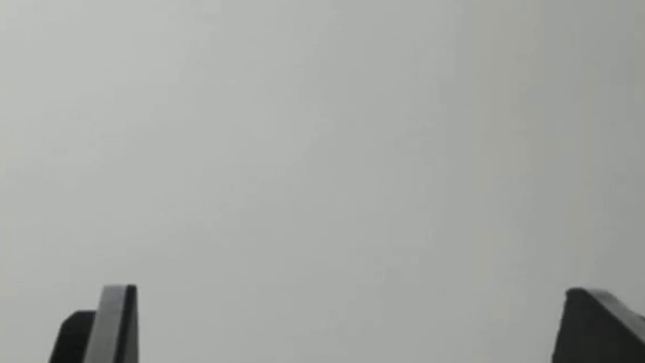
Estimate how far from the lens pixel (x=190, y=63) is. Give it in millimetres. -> 315 millimetres
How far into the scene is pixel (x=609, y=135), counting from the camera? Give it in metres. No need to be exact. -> 0.32 metres
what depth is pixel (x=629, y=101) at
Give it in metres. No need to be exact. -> 0.32 metres
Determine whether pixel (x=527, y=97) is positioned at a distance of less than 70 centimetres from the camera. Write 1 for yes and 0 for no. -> 1
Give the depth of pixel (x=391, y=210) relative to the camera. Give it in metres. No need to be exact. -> 0.34 metres
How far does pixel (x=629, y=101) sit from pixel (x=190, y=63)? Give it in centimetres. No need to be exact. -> 16 centimetres
